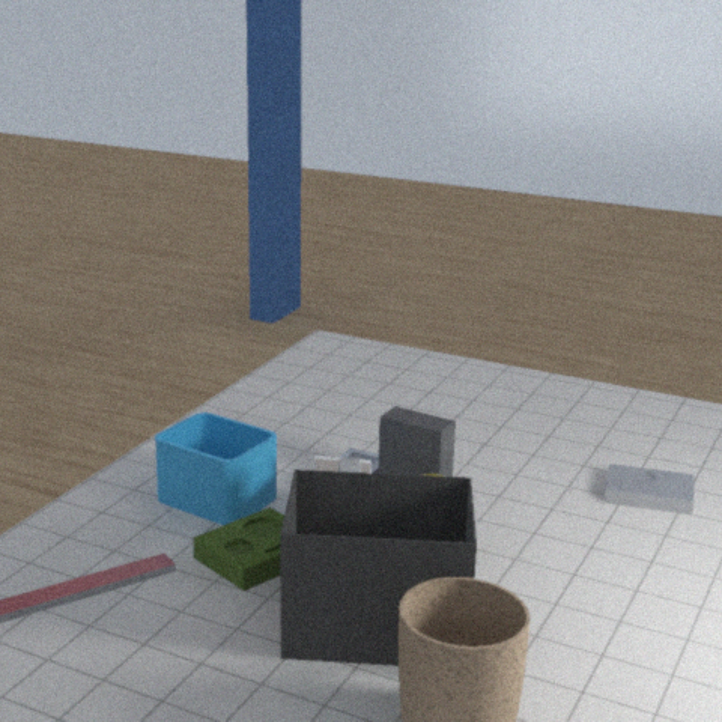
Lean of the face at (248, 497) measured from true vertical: 0°
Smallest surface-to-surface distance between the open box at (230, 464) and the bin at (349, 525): 13 centimetres
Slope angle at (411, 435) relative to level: 90°
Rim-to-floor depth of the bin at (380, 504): 12 centimetres
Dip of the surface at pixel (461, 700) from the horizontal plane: 88°
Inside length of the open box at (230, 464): 10 centimetres
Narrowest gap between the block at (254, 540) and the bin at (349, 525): 2 centimetres
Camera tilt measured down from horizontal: 21°
